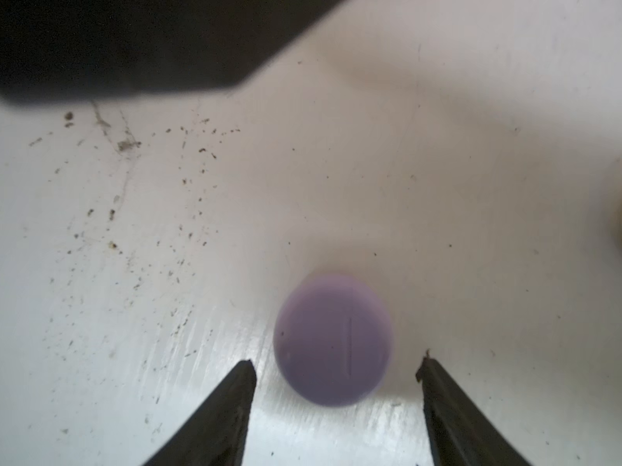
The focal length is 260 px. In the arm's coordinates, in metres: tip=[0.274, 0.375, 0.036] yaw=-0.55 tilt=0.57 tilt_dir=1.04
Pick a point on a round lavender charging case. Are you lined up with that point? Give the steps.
Round lavender charging case: at (334, 329)
Spot straight below the gripper: (334, 368)
Gap right in the image: about 0.000 m
Gap up in the image: about 0.014 m
Image right, in the arm's axes = (cos(yaw), sin(yaw)) = (cos(-0.55), sin(-0.55)) = (0.853, -0.523)
Image up, in the arm's axes = (-sin(yaw), cos(yaw)) = (0.523, 0.853)
Move = gap right * image right + gap up * image up = 0.000 * (0.853, -0.523) + 0.014 * (0.523, 0.853) = (0.007, 0.012) m
Goal = tip + move = (0.274, 0.375) + (0.007, 0.012) = (0.281, 0.387) m
Distance to move = sqrt(0.007^2 + 0.012^2) = 0.014 m
Lined up (within 0.02 m)? 0.014 < 0.02, so yes
